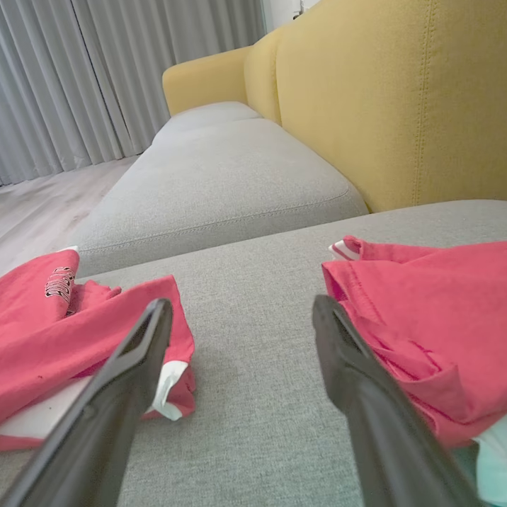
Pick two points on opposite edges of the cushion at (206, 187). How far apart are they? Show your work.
True size ≈ 48.8 cm
Endpoints: (91, 213), (324, 161)
Apparent size = √((324 − 91)² + (213 − 161)²) = 239 px
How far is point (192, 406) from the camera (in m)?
0.197
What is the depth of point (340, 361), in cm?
8.2
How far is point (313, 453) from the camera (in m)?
0.166
